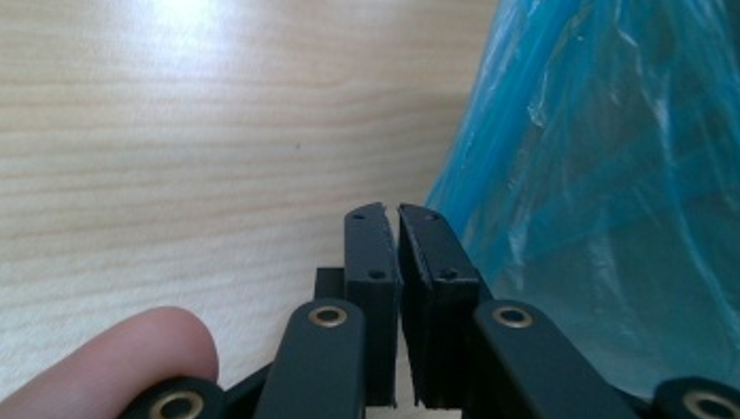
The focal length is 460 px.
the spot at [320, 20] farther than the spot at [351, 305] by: 12cm.
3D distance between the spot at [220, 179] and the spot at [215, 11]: 8cm.
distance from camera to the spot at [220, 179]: 13cm.
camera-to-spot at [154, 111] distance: 13cm.
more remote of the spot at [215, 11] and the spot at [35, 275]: The spot at [215, 11].
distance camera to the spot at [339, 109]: 16cm.
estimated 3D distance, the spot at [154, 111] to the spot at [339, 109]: 6cm.
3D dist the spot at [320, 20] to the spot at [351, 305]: 15cm.
